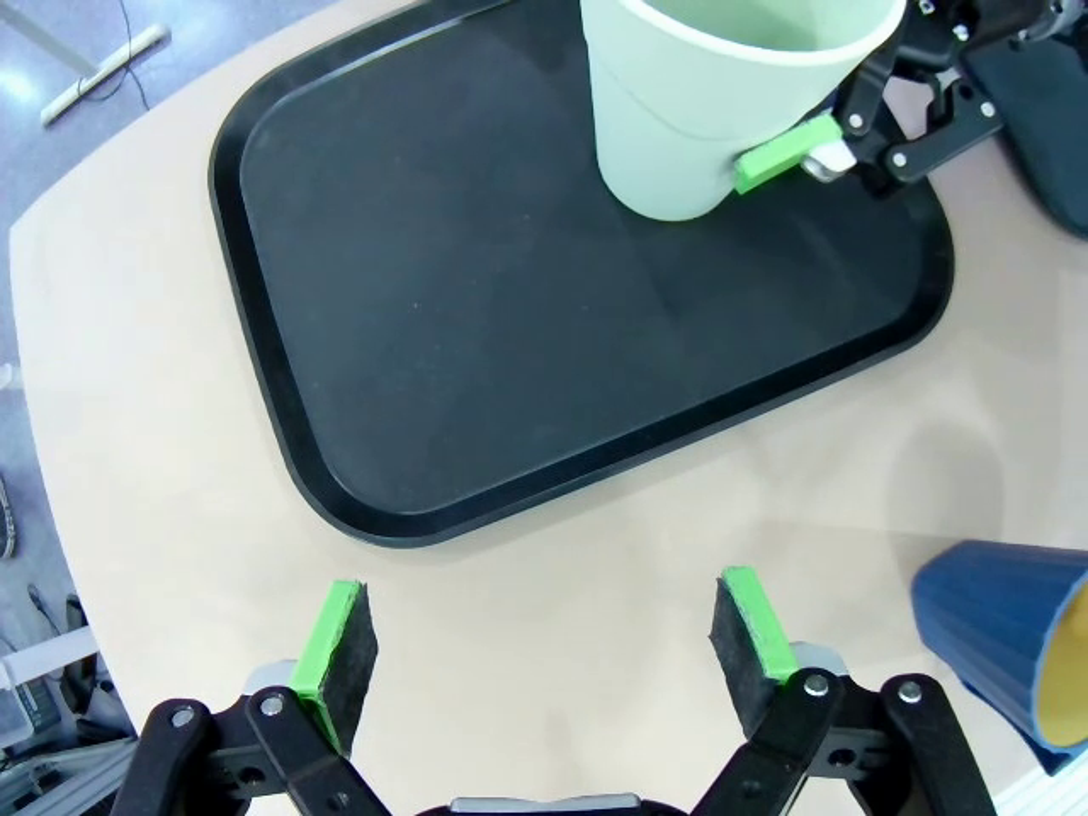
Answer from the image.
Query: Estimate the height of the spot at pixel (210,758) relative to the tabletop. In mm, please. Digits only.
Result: 196
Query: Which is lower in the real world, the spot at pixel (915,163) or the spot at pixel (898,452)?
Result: spot at pixel (898,452)
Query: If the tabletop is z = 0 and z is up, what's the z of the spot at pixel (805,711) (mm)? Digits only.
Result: 188
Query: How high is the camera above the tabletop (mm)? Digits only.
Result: 279
